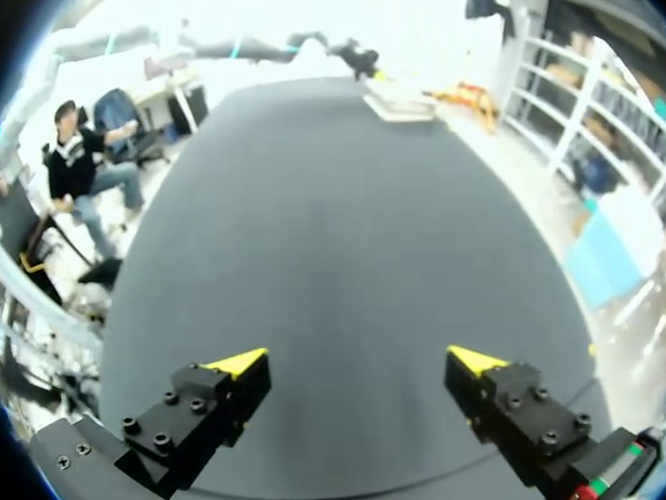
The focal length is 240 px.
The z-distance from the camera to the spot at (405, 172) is 39.4cm.
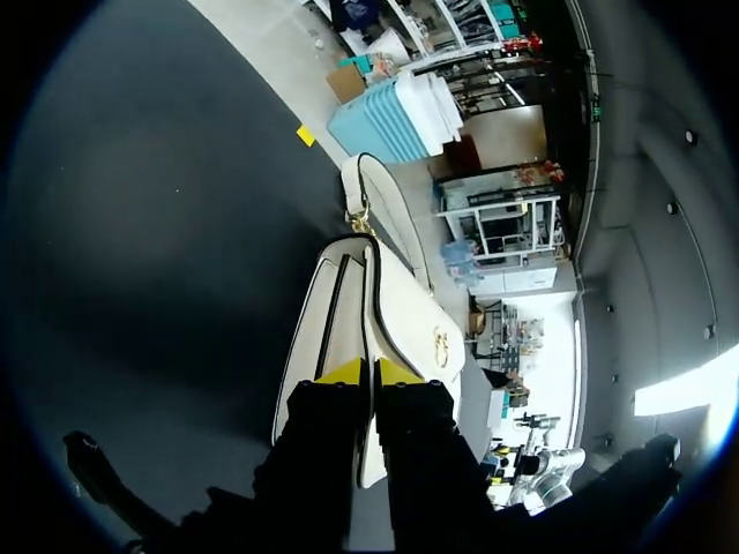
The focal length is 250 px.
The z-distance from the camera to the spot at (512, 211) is 313.4cm.
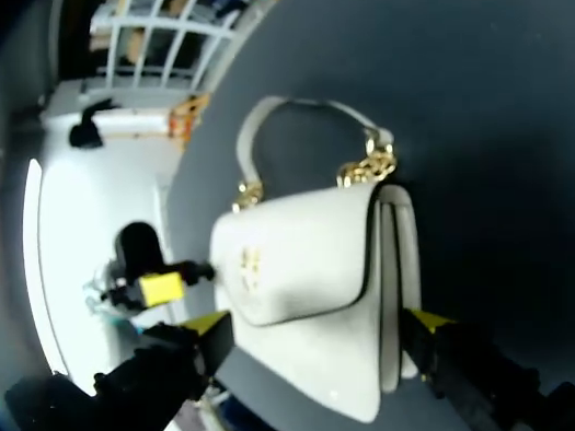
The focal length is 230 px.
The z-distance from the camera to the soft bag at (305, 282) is 12.1cm.
